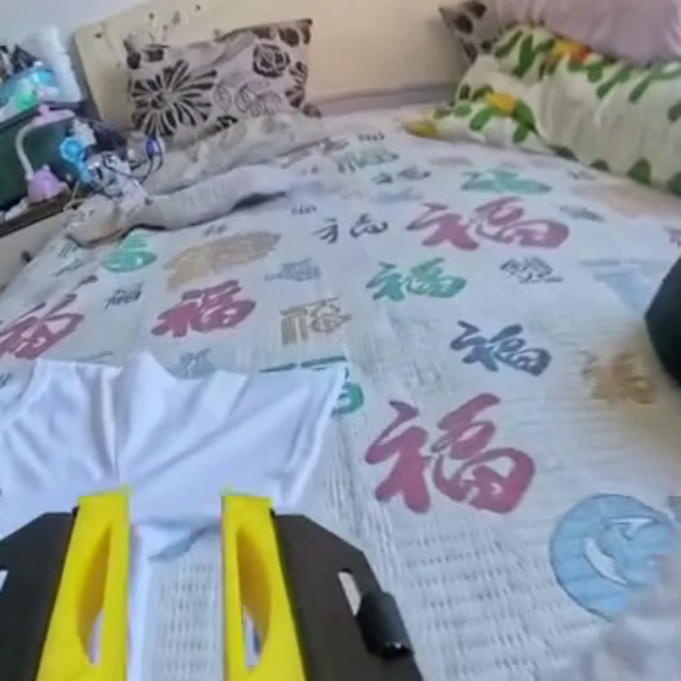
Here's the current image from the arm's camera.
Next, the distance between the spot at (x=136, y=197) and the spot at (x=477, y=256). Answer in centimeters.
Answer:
77.1
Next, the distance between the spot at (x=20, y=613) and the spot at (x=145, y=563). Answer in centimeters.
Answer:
26.3
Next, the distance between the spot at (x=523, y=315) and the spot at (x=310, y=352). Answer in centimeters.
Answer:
21.1
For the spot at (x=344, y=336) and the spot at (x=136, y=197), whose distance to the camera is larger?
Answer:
spot at (x=136, y=197)
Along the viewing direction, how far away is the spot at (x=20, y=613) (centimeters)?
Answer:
6.0
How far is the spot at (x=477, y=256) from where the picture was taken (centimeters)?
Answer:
61.9
